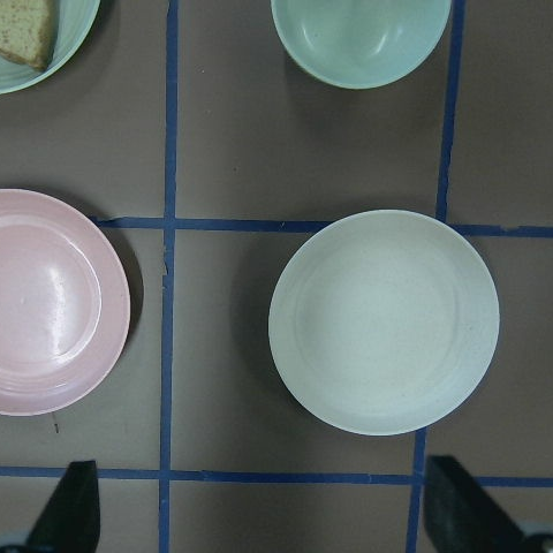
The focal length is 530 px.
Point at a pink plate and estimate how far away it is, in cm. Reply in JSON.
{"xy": [14, 301], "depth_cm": 49.3}
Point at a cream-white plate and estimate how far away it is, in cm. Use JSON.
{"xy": [383, 320], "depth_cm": 48.9}
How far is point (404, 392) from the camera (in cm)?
49.4
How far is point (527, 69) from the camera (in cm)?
46.3
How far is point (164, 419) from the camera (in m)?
0.509
